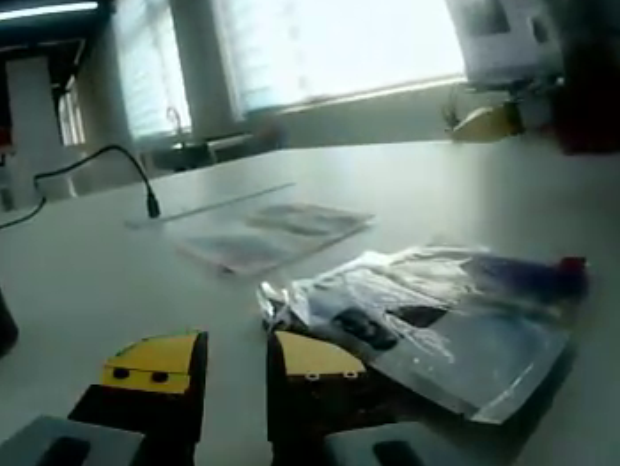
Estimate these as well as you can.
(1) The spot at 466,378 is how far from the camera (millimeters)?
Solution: 126 millimeters.
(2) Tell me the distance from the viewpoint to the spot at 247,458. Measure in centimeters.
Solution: 10.5 centimeters.
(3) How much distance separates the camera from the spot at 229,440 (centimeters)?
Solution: 11.4 centimeters.
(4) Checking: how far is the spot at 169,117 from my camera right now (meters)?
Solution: 2.968 meters.
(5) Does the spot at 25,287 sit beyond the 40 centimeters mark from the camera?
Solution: Nope.
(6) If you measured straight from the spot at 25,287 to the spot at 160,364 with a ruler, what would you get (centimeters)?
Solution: 29.2 centimeters.
